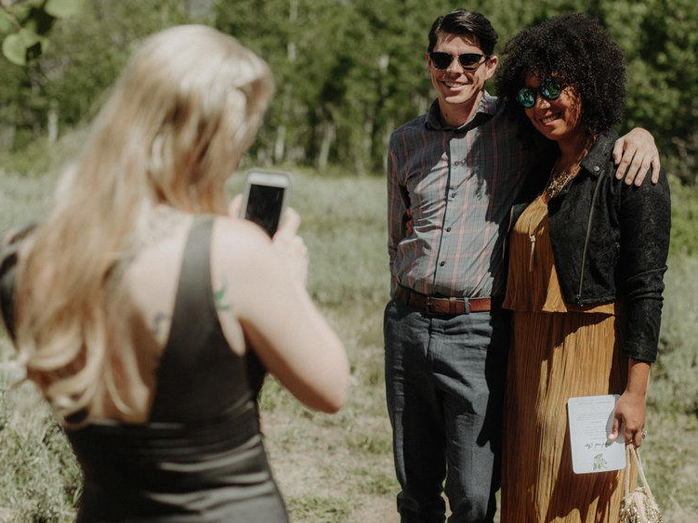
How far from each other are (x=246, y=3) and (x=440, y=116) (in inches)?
1454

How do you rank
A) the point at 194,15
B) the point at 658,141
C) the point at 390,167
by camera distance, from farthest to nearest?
the point at 194,15
the point at 658,141
the point at 390,167

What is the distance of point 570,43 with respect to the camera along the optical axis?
2.50 meters

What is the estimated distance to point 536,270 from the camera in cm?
255

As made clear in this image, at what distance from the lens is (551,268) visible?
98.1 inches

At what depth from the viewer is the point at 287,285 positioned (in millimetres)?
1293

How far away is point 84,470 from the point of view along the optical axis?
1.49 meters

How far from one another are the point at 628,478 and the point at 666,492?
2253mm

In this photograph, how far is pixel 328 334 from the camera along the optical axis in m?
1.35

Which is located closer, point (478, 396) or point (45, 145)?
point (478, 396)

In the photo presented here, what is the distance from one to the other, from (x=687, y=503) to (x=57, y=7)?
4.39m

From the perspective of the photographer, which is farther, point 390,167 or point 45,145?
point 45,145

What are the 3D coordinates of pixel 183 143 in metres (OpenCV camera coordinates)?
(-0.28, -0.20, 1.25)

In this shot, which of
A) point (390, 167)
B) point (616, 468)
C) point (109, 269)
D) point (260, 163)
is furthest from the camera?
point (260, 163)

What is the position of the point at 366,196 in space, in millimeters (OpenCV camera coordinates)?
(508, -1868, 21386)

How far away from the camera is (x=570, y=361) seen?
2.50 meters

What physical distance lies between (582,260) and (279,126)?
3604cm

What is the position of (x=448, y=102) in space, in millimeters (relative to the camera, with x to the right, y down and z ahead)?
(388, -620, 2896)

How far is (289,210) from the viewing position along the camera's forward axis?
1673 mm

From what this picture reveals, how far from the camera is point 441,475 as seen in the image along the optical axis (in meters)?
2.99

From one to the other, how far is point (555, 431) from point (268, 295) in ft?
5.24

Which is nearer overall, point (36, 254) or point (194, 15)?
point (36, 254)

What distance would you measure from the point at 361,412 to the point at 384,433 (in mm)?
347
